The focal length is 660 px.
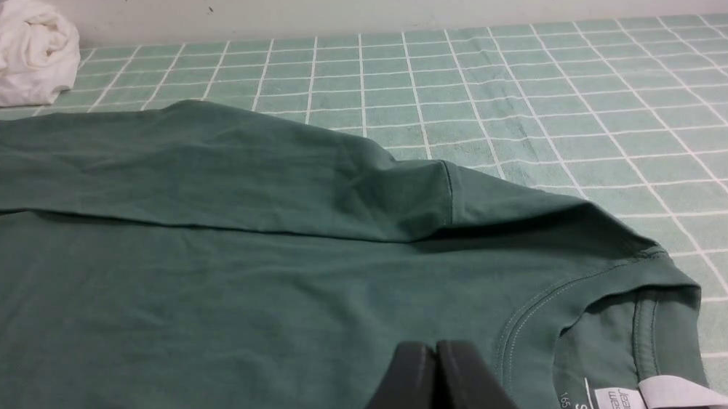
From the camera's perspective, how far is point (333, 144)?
1.627 ft

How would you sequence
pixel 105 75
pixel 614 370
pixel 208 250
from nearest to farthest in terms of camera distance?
pixel 614 370, pixel 208 250, pixel 105 75

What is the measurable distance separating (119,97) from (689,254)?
0.517 m

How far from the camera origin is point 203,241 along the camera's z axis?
431 millimetres

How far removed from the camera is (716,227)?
40.3cm

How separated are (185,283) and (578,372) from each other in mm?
228

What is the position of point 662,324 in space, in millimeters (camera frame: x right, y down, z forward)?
(155, 63, 333)

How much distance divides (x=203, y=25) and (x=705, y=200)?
1.882ft

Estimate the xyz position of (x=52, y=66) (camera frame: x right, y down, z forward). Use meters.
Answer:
(-0.305, -0.135, 0.679)

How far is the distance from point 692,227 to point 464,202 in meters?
0.147

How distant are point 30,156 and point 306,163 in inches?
8.54

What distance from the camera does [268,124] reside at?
0.535m

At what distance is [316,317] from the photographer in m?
0.362

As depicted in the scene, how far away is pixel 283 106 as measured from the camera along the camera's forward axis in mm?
612

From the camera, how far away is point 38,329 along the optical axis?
1.219ft

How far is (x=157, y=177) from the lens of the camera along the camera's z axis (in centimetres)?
49.9

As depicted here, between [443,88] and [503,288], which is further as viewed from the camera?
[443,88]

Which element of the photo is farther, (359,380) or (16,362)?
(16,362)

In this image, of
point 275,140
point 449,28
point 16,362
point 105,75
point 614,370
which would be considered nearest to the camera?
point 614,370

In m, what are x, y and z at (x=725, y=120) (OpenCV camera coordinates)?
(0.296, -0.069, 0.524)

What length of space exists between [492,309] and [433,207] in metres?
0.083

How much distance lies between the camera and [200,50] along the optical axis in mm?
752
